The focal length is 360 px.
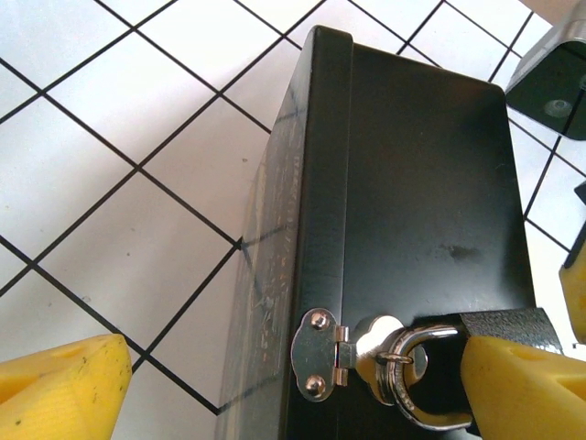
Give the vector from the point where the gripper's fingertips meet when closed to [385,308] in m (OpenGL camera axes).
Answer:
(0.026, 0.009, -0.011)

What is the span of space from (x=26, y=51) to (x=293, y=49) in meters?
0.233

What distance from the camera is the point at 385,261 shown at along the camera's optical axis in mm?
110

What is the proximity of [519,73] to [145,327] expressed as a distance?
10.19 inches

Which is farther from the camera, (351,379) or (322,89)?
(322,89)

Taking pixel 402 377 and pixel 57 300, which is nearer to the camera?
pixel 402 377

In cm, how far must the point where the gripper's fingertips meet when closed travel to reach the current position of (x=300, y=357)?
0.3

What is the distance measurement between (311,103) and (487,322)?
0.085m

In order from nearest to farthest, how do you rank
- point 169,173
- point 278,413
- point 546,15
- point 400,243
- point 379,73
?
point 278,413
point 400,243
point 379,73
point 169,173
point 546,15

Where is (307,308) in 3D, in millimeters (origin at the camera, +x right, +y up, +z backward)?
(4, -23, -97)

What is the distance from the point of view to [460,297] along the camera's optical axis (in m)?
0.112

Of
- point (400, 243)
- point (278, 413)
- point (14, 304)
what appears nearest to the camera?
point (278, 413)

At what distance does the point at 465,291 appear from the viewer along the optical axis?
0.373 ft

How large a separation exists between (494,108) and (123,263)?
246mm

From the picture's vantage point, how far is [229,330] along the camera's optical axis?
0.260 m

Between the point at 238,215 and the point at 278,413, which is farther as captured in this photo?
the point at 238,215

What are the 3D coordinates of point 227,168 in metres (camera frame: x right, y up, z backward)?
(-0.053, 0.045, -0.303)

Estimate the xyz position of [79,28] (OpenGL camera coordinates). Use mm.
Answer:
(-186, 169, -315)

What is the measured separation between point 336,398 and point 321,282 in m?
0.030

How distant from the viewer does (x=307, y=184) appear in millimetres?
111

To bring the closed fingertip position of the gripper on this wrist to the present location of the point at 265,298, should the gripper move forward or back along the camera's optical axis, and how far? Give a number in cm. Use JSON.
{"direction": "forward", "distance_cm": 4.5}

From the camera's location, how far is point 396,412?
3.73 inches

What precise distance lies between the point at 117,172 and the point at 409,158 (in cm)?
23.5

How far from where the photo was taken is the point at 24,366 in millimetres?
73

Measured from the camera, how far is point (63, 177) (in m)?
0.271

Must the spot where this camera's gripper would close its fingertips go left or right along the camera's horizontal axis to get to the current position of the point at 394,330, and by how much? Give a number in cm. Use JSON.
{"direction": "right", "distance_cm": 2.7}

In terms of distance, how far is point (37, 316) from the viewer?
0.780 ft
